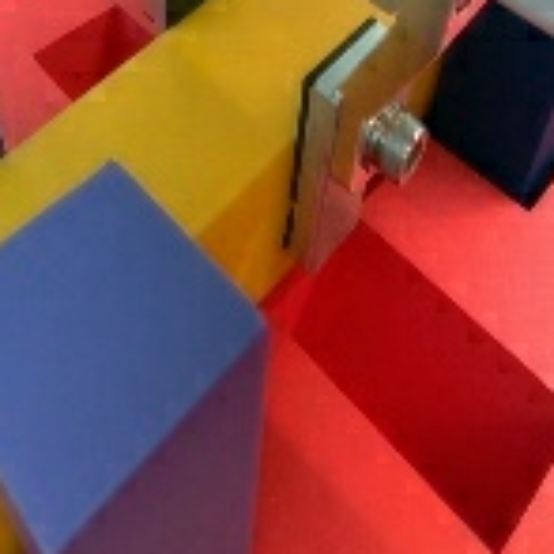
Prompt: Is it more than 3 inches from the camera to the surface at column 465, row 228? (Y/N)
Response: Y.

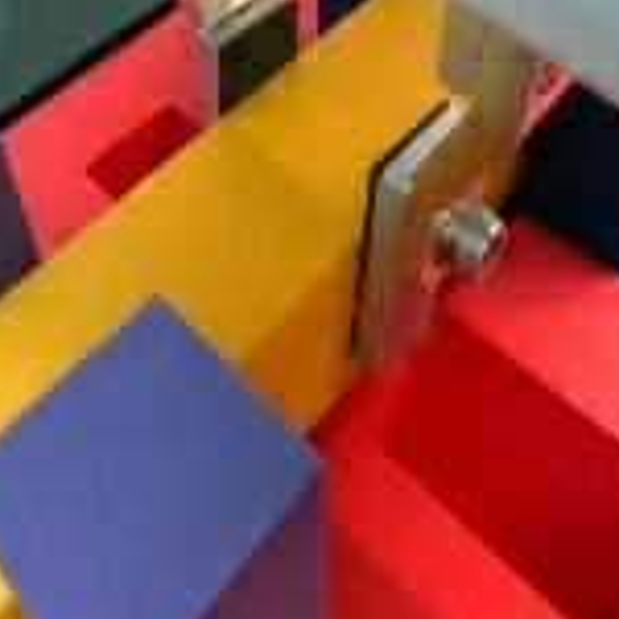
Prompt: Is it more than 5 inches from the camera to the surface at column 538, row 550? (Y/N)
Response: Y.

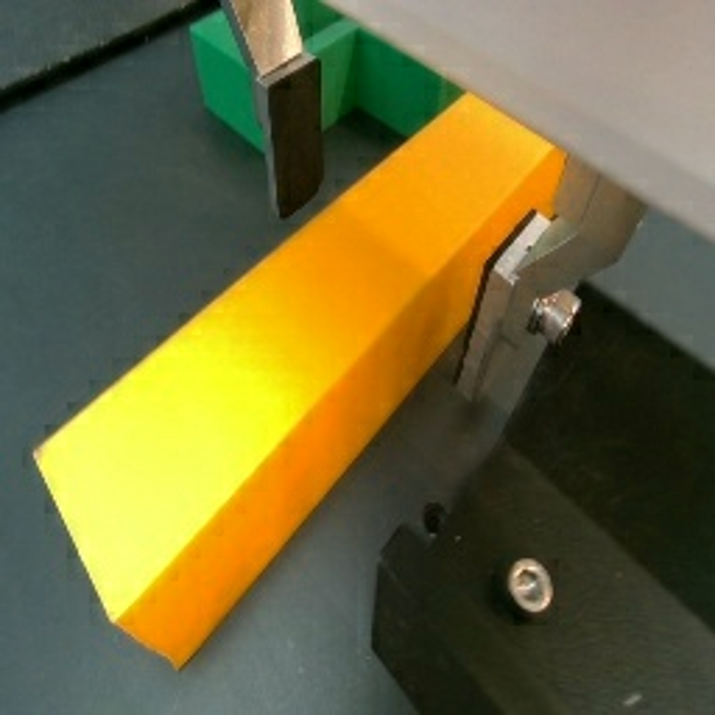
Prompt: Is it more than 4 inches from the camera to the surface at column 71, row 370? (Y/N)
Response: Y.

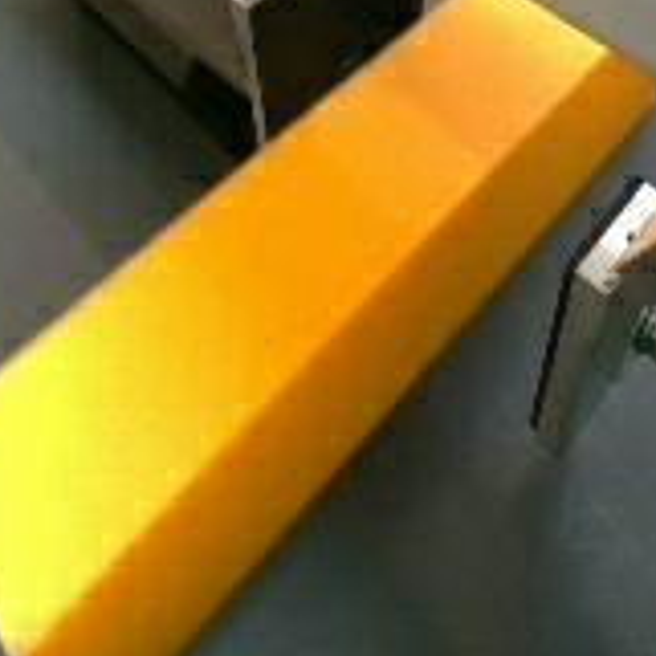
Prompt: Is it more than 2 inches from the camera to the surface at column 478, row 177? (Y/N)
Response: Y.

